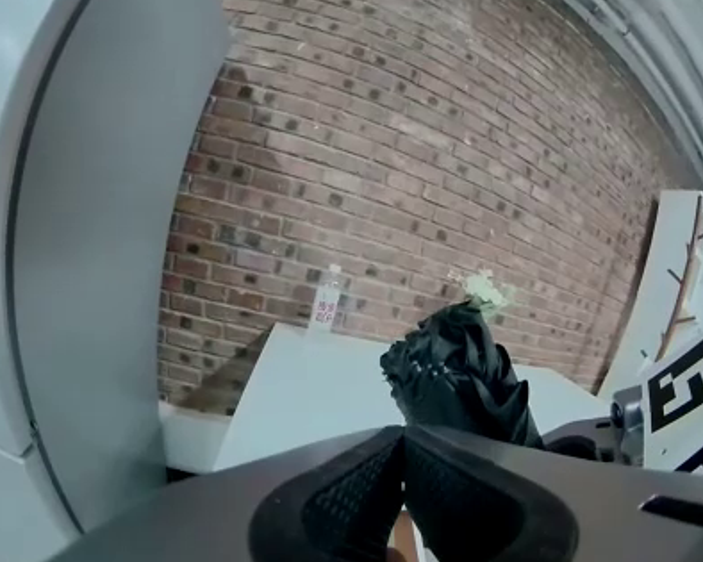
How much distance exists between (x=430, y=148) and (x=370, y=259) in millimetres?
402

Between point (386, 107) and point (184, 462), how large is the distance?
1383 mm

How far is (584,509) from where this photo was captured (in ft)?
0.12

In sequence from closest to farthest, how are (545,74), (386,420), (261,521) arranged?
(261,521) → (386,420) → (545,74)

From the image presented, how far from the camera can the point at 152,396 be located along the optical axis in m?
0.70

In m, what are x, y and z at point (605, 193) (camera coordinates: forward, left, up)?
(0.913, -1.176, 0.441)

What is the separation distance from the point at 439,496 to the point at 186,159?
0.90m

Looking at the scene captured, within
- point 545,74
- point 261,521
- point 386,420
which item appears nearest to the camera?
point 261,521

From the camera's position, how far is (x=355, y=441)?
9.1 centimetres

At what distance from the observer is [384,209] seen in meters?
0.80

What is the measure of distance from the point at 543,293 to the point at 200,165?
1.30 meters

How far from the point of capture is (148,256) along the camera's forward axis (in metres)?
0.59

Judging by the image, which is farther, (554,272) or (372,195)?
(554,272)

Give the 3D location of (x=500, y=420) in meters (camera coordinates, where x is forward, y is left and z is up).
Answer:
(0.105, -0.068, -0.066)

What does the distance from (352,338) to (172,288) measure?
0.57 m

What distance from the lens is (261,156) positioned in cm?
72.4

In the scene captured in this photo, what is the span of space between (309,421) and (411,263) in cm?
58.0

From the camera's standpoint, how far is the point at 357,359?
28.13 inches

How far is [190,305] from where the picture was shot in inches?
30.28

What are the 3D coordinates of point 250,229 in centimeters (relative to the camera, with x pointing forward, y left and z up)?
(75.8, 28.8, 14.7)

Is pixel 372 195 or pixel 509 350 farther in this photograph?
pixel 509 350

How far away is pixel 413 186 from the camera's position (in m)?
0.80
